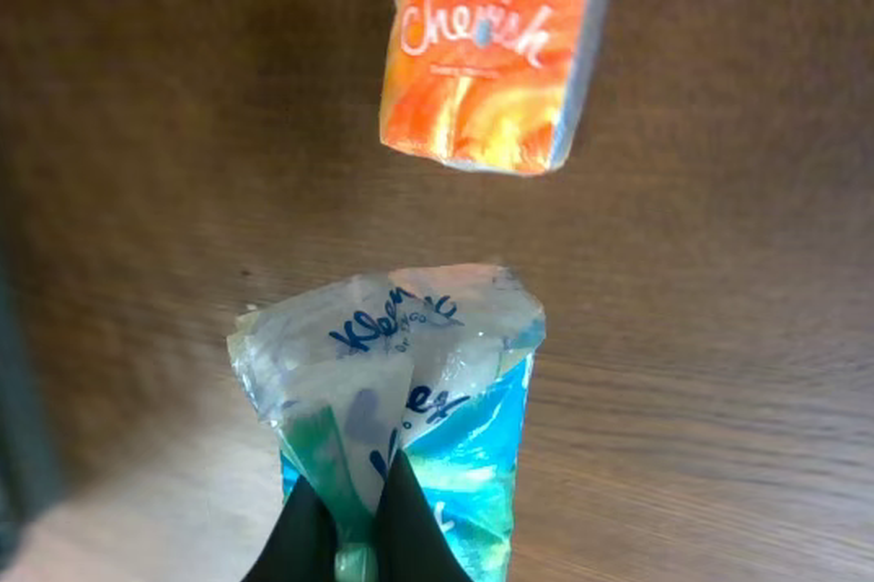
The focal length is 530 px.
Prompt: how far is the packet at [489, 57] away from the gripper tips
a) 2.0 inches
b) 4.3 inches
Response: b) 4.3 inches

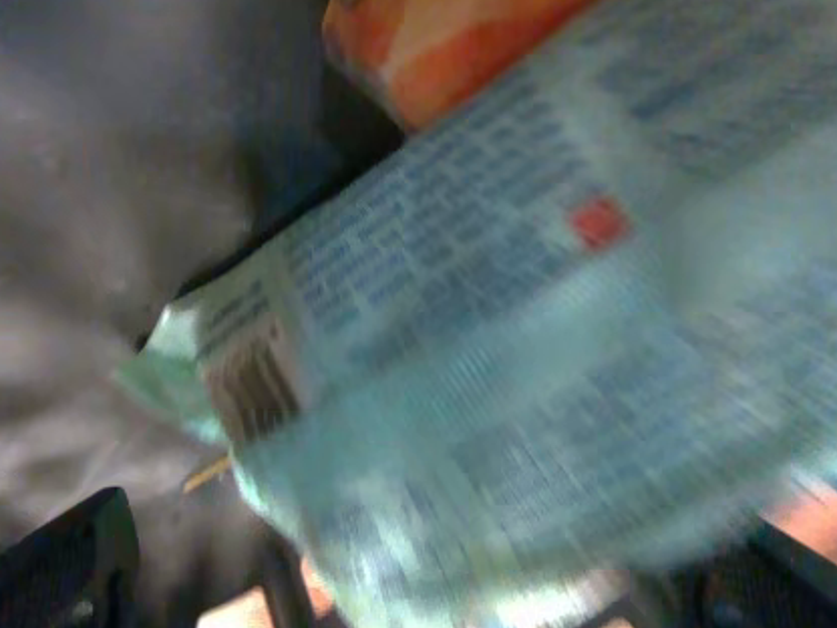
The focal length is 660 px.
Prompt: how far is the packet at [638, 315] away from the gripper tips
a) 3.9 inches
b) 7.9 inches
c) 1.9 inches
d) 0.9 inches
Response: c) 1.9 inches

